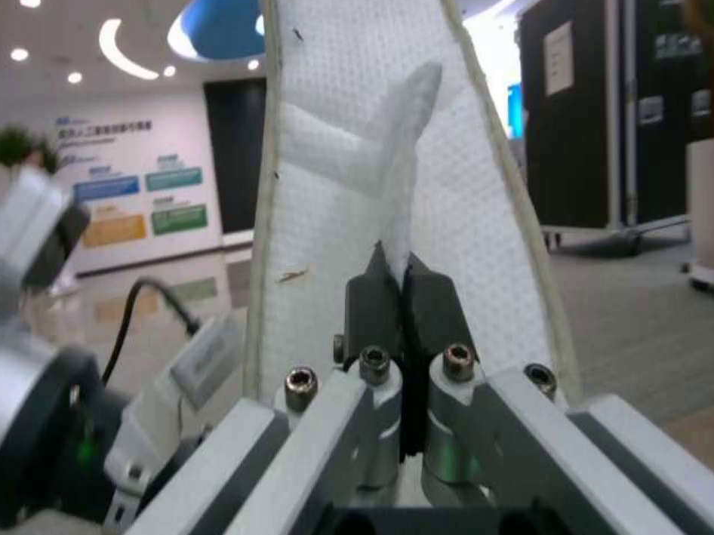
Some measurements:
- camera depth of the spot at (x=245, y=137) (cm): 537
- farther-by the spot at (x=574, y=210) vs the spot at (x=584, y=331) (cm): 112
- depth at the spot at (x=699, y=246) (cm): 140
- estimated depth of the spot at (x=669, y=164) (cm): 213
- camera range to the spot at (x=653, y=338) (cm): 111
- depth to the spot at (x=42, y=431) (cm): 14
- Euclidean the spot at (x=669, y=164)–the spot at (x=574, y=210) (cm): 53
